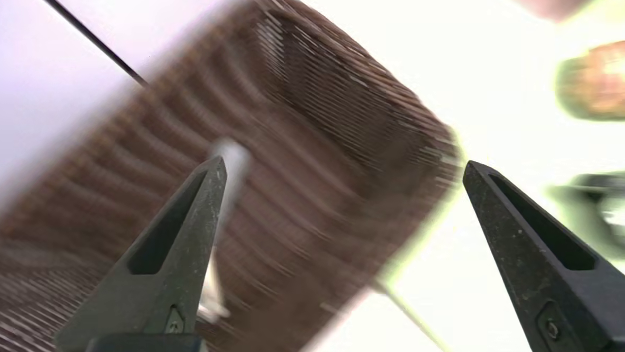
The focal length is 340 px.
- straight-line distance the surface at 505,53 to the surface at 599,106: 0.095 meters
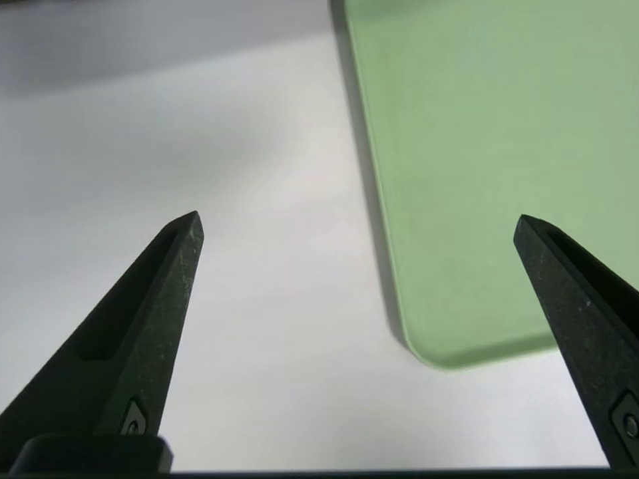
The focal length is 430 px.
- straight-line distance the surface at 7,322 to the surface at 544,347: 0.360 meters
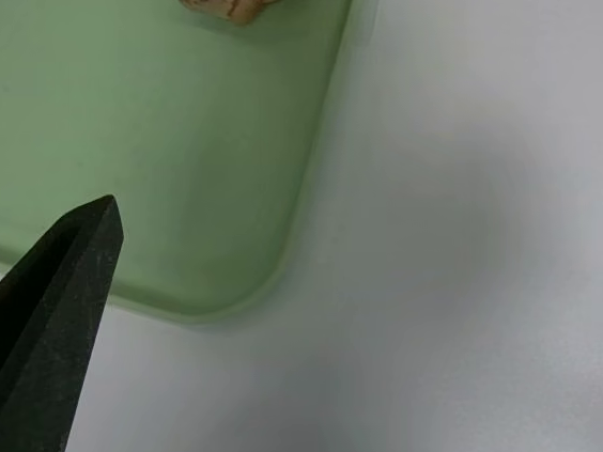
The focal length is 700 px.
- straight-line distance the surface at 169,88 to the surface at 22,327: 0.178 meters
